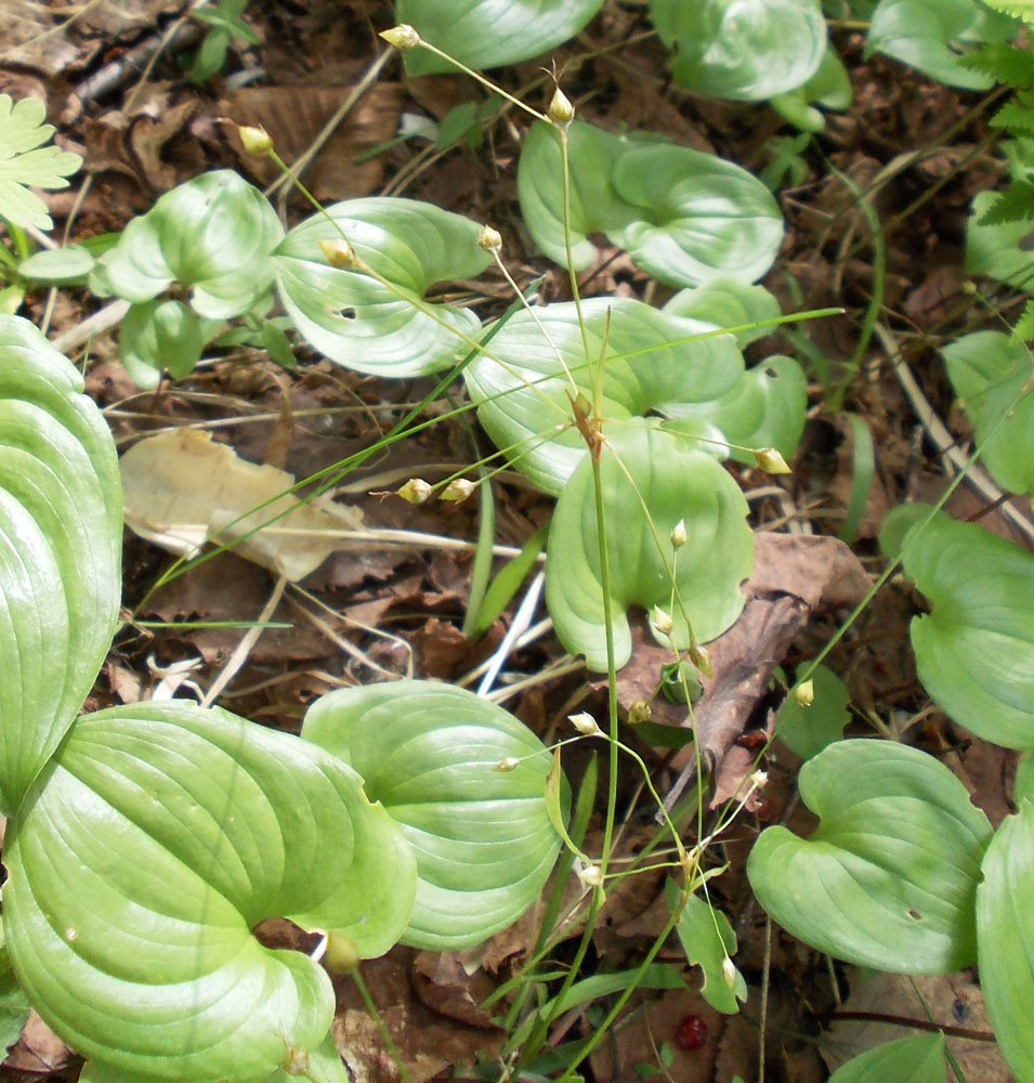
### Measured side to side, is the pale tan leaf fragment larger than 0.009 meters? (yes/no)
yes

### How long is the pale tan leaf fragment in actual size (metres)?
0.043 meters

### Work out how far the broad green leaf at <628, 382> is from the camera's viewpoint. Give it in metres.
0.212 meters

